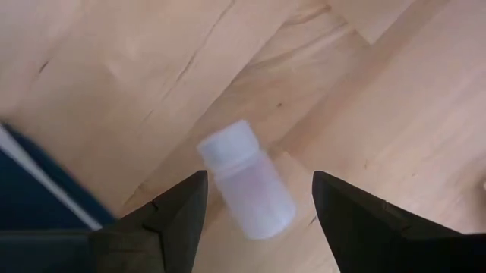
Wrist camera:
my fingertips and the small white bottle, less than 1.5 cm apart?
Answer:
No
